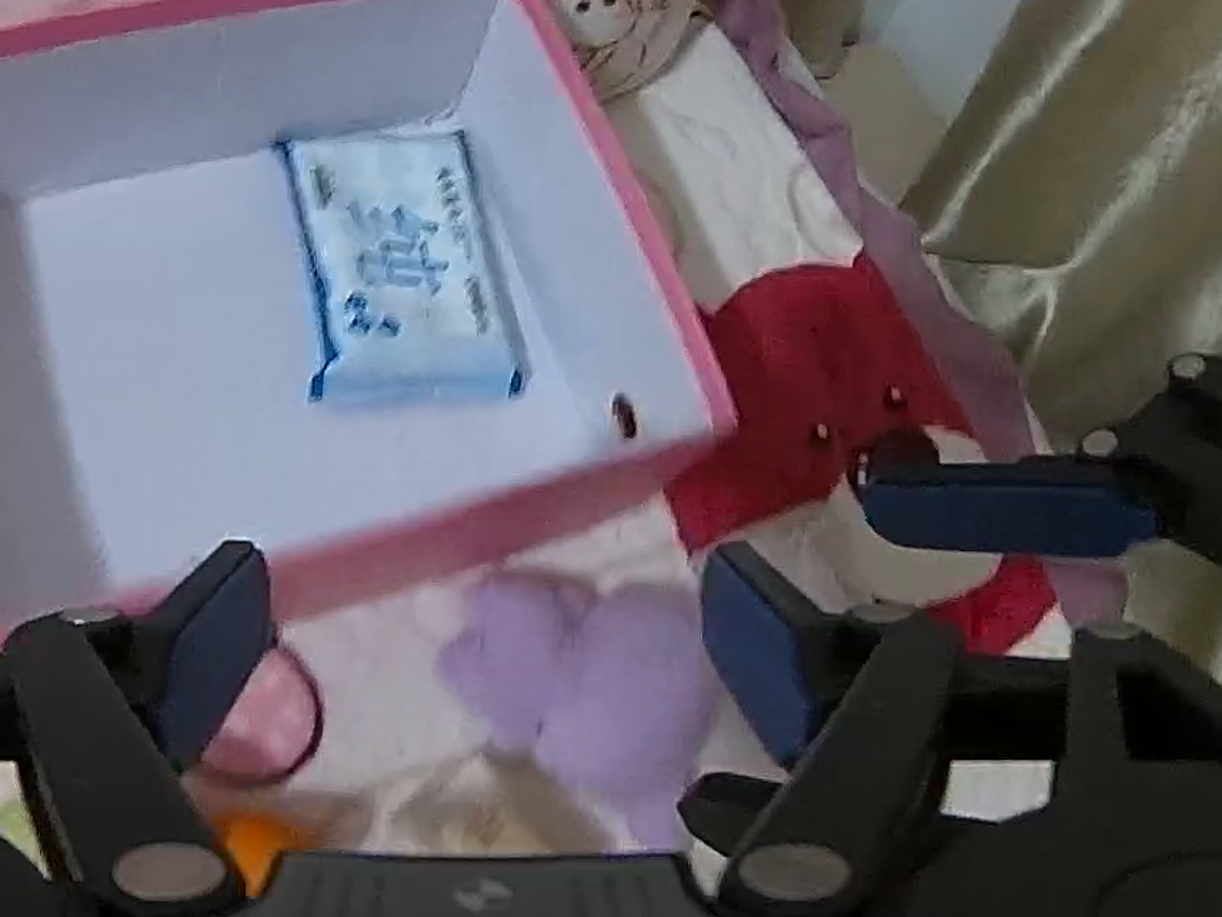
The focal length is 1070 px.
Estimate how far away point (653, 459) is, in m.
0.339
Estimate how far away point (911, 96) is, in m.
0.986
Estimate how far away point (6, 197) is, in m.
0.422
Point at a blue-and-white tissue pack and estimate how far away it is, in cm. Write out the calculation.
Position in the image: (406, 277)
Opposite edges: (310, 283), (494, 258)
Apparent size = sqrt((494 - 310)^2 + (283 - 258)^2) = 186 px
Physical size ≈ 7.9 cm
Depth = focal length * physical size / apparent size = 1070 * 7.9 / 186 = 45.4 cm
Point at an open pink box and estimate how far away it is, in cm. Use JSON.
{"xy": [648, 232], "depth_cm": 36.8}
